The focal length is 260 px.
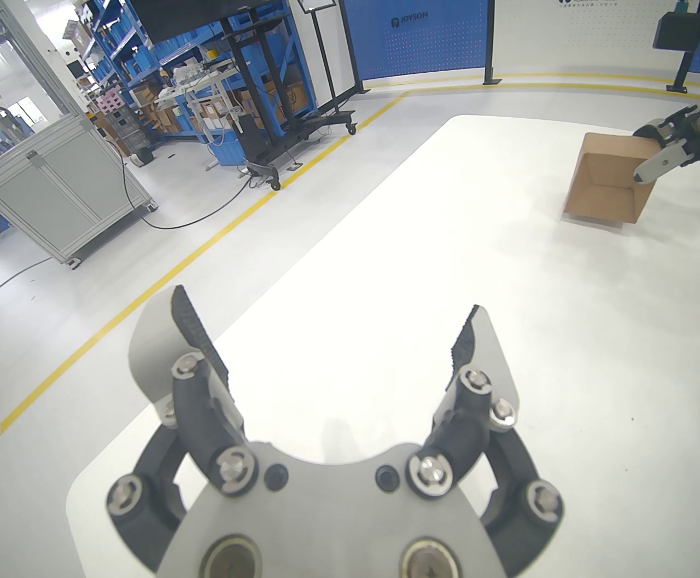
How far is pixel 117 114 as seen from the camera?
12.349 ft

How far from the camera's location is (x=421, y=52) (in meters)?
2.53

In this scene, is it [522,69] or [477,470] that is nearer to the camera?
[477,470]

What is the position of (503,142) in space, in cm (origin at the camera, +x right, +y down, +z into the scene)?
(34.2, -30.6, 50.9)

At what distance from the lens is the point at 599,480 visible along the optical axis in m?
0.18

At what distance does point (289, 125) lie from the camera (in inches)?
91.90

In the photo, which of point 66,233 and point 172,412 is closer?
point 172,412

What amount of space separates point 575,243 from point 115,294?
7.434ft

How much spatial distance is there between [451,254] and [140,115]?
5.79m

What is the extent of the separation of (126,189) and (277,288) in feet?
9.18

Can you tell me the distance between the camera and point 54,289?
6.733 feet

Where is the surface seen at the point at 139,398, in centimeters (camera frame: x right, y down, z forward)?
(-85.0, 45.4, 110.4)

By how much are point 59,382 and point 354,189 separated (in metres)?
2.04

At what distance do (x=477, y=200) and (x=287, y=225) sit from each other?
4.516 feet

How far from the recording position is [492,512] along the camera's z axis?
0.213ft

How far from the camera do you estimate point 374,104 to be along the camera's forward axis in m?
2.81

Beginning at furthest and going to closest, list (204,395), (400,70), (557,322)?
(400,70) → (557,322) → (204,395)

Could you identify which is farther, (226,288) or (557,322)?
(226,288)

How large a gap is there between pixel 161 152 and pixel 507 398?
5.60 meters

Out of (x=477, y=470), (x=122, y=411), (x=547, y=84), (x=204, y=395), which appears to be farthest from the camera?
(x=547, y=84)

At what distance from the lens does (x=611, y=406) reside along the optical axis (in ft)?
0.68

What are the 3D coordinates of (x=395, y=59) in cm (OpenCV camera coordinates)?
(66.7, -256.7, 273.4)

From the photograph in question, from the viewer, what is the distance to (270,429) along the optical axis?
0.26 meters
